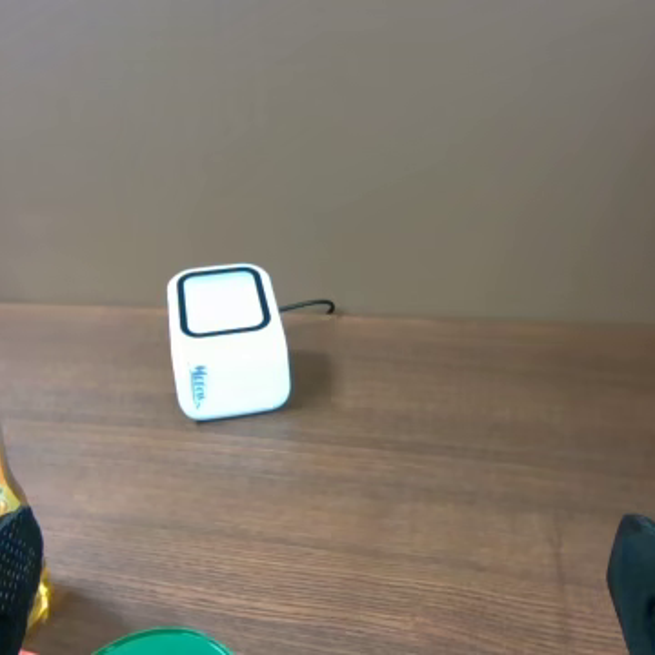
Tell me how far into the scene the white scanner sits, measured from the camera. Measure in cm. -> Roughly 46.8 centimetres
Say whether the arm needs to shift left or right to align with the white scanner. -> Left
